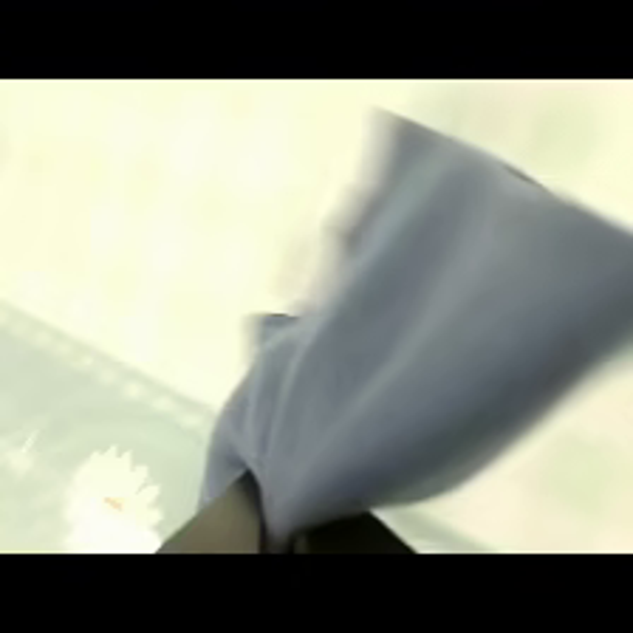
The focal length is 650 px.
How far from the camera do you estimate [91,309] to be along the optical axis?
1.934 ft

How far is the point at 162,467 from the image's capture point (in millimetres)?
536

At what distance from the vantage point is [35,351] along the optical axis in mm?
639

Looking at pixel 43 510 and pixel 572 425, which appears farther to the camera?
pixel 43 510

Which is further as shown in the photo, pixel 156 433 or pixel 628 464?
pixel 156 433

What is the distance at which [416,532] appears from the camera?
1.327ft

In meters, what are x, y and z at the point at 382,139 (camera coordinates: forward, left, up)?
(0.414, -0.069, 0.135)

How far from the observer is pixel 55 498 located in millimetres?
619

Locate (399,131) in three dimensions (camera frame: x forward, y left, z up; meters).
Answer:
(0.407, -0.079, 0.139)

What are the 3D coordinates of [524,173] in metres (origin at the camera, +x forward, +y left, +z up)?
(0.365, -0.140, 0.100)

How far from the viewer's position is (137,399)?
0.554 m

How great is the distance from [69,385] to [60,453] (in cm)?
6.6

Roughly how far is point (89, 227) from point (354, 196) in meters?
0.276

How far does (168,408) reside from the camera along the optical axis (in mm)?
533

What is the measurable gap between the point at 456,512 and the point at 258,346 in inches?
7.05

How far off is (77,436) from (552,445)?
41.5 cm

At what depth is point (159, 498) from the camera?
0.537 meters

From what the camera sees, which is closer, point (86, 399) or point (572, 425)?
point (572, 425)

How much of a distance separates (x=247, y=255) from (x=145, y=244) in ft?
0.366

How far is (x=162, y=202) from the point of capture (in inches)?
21.01

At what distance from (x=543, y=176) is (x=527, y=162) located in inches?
0.51
